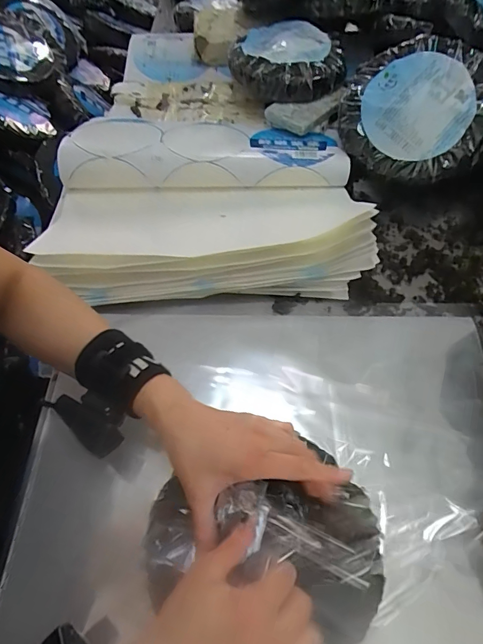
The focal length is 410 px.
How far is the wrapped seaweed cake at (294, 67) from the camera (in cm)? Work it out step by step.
Edges: (228, 62), (345, 62)
Physical size ≈ 20.2 cm
Size in pixels = 345 − 228 = 117 px
Depth = focal length × physical size ÷ size in pixels = 410 × 20.2 ÷ 117 = 70.8 cm
